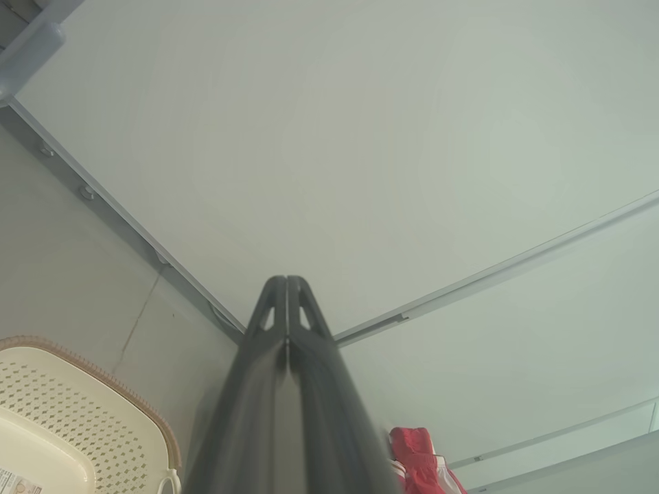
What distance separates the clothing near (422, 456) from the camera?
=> 23.4 in
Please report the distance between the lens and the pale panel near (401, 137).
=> 27.6 in
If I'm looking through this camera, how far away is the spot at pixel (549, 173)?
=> 31.4 in
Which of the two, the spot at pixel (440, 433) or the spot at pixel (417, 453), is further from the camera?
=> The spot at pixel (440, 433)
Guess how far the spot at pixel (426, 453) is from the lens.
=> 24.3 in
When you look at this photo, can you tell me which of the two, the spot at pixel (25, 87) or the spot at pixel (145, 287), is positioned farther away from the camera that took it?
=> The spot at pixel (145, 287)
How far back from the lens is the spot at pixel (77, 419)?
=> 16.3 in
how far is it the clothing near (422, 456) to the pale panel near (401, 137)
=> 23.1 in
